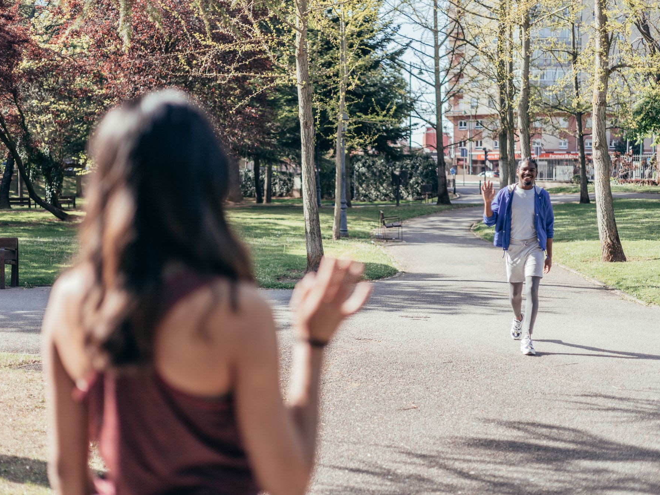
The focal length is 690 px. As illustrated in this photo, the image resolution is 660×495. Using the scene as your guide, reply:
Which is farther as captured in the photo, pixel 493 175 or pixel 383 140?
pixel 493 175

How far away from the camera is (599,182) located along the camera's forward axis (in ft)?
47.1

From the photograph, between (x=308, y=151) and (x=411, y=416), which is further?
(x=308, y=151)

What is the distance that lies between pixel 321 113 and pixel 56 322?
99.8 ft

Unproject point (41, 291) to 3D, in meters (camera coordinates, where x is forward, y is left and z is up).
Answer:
(11.42, 4.72, -0.72)

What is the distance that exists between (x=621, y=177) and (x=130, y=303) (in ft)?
164

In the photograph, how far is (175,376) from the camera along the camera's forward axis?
1.34 meters

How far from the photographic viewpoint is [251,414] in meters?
1.36

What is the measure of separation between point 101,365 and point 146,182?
380 millimetres

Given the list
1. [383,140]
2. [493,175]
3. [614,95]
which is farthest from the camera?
[493,175]

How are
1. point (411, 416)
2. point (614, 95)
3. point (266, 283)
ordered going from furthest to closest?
point (614, 95), point (266, 283), point (411, 416)

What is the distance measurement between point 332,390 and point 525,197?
302cm

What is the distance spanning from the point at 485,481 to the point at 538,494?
32cm

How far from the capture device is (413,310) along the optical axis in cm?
977

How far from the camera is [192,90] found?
23.5 metres

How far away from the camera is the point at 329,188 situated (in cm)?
4050

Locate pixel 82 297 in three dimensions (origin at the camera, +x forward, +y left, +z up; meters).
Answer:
(1.43, 0.51, -0.10)

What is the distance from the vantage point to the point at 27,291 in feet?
37.1

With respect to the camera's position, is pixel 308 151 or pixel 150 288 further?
pixel 308 151

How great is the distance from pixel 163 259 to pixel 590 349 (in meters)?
6.86

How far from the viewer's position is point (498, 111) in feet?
81.0

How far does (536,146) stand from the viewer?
6959 cm

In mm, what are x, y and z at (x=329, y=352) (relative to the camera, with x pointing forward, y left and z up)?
(7243, 8, -1099)
